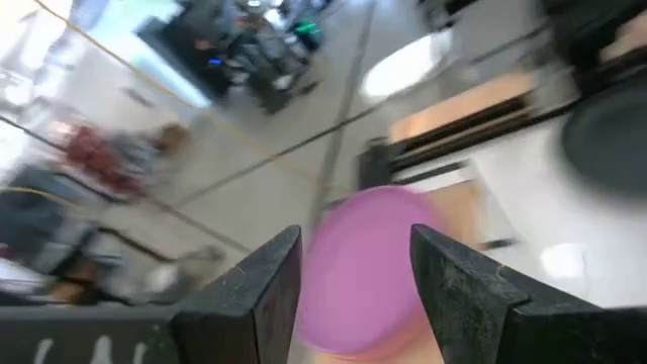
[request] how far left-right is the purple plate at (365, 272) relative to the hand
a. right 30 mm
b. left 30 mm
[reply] a
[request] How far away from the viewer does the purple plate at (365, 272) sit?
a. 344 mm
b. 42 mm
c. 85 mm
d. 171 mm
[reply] a
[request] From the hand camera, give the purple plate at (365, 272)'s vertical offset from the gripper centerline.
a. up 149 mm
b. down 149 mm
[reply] b
